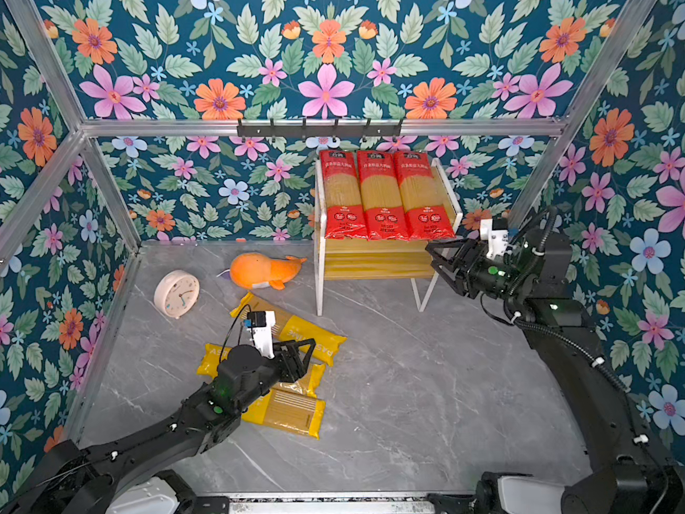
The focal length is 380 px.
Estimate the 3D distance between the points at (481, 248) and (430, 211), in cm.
16.6
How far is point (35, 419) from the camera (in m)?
0.83
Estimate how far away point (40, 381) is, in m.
0.85
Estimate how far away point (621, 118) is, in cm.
81.0
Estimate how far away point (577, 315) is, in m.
0.54
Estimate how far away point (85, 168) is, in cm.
101.7
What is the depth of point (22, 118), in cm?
79.1
